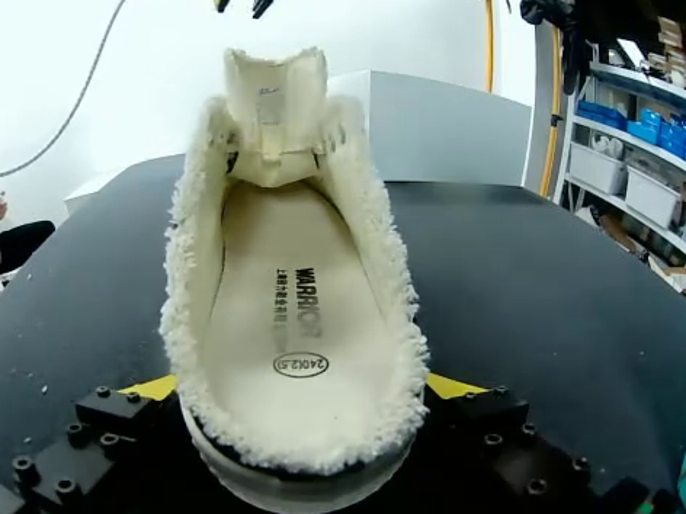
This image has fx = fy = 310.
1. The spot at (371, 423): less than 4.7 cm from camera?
No.
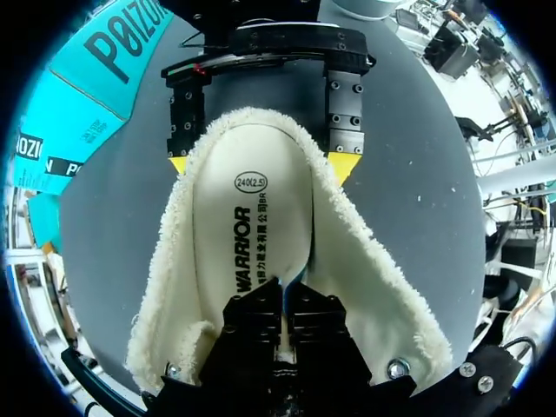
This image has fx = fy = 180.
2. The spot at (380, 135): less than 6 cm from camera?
No.
